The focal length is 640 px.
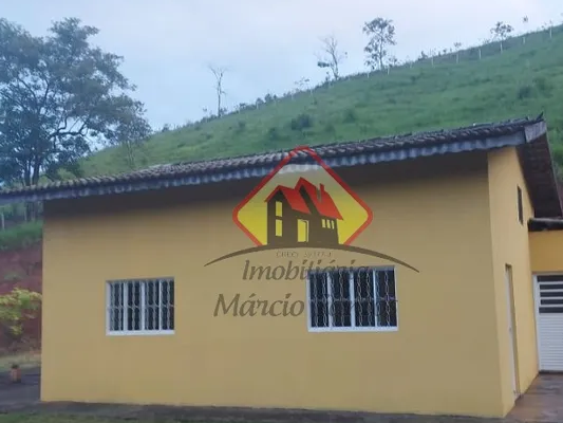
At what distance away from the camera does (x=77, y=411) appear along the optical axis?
30.5ft

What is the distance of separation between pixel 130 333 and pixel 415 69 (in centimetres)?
3993

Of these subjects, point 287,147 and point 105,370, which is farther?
point 287,147

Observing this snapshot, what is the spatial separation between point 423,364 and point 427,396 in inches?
15.7

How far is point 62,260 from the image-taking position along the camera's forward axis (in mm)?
10557

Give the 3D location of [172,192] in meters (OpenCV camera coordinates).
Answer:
(-1.65, -0.28, 9.88)

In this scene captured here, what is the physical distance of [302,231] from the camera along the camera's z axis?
9257mm

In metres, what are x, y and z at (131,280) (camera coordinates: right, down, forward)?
(-2.34, 1.09, 10.17)

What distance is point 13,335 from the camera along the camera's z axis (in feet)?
72.8

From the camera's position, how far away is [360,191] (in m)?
8.78

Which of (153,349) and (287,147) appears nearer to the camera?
(153,349)

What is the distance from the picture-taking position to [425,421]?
7618 millimetres

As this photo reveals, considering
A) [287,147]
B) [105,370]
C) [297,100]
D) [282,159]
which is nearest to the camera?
[282,159]

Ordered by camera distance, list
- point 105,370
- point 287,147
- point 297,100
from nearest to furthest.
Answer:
point 105,370, point 287,147, point 297,100

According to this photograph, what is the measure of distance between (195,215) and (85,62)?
25.8 metres

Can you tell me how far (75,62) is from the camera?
3286 cm

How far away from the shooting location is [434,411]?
795 centimetres

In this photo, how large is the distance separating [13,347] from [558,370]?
17.6m

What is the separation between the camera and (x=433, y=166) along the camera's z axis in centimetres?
832

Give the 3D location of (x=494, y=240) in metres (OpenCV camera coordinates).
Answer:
(2.71, 0.37, 8.03)

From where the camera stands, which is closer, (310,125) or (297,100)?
(310,125)

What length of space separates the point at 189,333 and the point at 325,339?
84.9 inches

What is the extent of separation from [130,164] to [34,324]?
15.3 meters
